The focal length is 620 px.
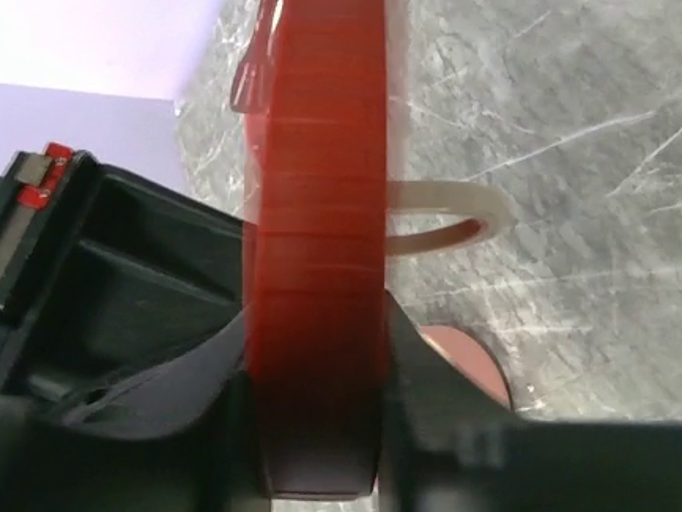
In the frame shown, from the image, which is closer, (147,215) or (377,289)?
(377,289)

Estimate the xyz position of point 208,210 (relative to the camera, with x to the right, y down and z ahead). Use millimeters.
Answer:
(-41, -14, 192)

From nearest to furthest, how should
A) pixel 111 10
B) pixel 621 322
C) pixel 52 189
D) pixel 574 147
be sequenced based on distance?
pixel 52 189 → pixel 621 322 → pixel 574 147 → pixel 111 10

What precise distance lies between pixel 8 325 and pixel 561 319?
0.940 ft

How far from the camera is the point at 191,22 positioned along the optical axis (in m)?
0.848

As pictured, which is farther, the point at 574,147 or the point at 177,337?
the point at 574,147

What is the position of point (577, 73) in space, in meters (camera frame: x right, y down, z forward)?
(0.133, -0.103, 0.339)

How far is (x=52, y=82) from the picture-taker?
0.872 meters

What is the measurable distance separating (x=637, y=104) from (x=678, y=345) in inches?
4.84

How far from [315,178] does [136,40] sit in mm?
850

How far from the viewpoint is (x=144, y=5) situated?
2.628 feet

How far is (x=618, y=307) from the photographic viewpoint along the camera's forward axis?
0.324 m

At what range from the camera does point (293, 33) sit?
10.8 centimetres

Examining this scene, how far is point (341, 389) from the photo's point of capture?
0.105 m

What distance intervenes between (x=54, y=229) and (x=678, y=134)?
0.277 m

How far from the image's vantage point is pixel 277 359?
104 mm

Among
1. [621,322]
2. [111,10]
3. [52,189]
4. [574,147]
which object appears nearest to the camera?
[52,189]

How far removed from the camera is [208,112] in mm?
823

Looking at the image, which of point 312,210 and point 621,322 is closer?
point 312,210

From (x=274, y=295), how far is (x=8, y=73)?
893 millimetres

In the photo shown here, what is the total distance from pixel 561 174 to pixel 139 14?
2.196 ft

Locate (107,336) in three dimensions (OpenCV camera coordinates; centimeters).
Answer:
(-6.8, 2.3, 18.2)

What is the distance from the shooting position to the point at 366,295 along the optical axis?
101mm
